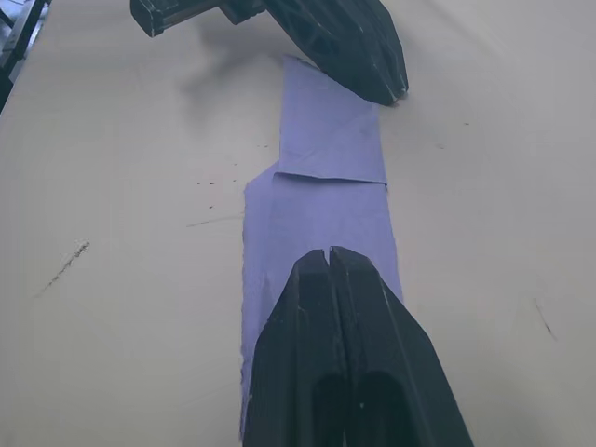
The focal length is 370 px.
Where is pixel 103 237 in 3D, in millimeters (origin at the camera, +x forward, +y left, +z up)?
(111, 59, -5)

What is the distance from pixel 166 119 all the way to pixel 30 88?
67 millimetres

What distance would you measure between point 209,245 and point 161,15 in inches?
3.50

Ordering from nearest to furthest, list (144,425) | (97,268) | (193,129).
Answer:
(144,425), (97,268), (193,129)

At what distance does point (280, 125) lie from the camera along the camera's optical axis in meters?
0.14

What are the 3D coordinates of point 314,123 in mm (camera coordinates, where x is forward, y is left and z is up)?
(139, -6, 37)

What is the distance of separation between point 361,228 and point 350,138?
0.04 meters

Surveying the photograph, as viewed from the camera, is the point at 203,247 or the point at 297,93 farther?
the point at 297,93

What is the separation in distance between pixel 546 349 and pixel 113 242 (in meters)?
0.12

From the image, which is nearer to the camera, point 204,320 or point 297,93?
point 204,320

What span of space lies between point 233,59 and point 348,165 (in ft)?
0.25

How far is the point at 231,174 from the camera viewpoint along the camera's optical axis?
0.13 m

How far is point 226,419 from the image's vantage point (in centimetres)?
8.3

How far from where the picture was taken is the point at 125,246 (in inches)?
4.29

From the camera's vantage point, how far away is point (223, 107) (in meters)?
0.14

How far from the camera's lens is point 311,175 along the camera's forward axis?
0.12 meters

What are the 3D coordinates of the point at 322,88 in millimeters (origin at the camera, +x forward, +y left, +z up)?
(150, -10, 55)

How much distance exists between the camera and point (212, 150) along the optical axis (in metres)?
0.13

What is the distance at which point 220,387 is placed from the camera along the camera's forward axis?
0.286 feet

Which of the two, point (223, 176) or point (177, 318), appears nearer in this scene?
point (177, 318)

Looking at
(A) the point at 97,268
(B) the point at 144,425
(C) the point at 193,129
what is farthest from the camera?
(C) the point at 193,129

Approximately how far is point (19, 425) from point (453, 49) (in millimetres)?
199

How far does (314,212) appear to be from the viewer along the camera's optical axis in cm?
11.7
